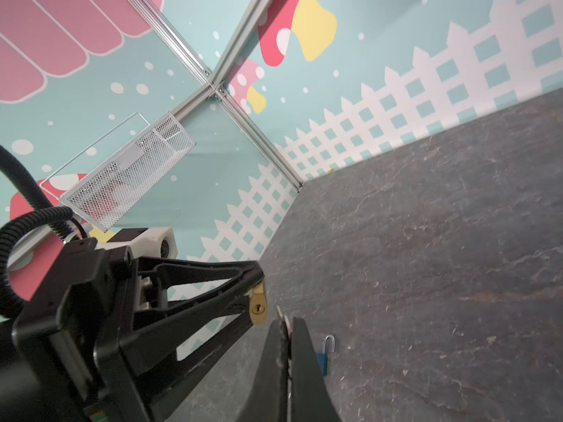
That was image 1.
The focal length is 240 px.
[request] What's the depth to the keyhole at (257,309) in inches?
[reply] ~6.2 inches.
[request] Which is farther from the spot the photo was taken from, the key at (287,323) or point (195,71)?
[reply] Point (195,71).
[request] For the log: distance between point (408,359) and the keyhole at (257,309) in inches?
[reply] ~8.3 inches.
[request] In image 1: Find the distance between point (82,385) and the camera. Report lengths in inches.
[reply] ~4.2 inches.
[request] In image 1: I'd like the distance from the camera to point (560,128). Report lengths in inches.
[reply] ~11.7 inches.
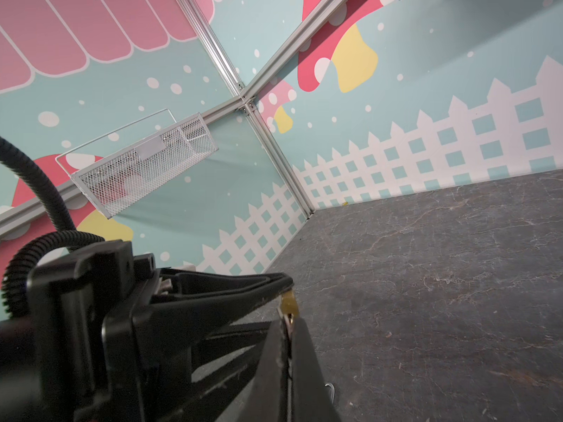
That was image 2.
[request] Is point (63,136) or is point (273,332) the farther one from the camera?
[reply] Point (63,136).
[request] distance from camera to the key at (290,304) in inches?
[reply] ~5.1 inches.
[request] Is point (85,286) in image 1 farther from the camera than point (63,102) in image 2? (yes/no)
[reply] No.
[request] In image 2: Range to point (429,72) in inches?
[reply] ~16.9 inches.
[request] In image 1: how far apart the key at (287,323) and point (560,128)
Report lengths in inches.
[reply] ~17.5 inches.
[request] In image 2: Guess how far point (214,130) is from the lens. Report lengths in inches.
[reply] ~27.8 inches.
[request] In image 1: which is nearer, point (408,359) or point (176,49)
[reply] Point (408,359).
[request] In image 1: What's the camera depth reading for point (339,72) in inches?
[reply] ~21.0 inches.
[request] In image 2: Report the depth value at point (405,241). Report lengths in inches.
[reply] ~17.1 inches.
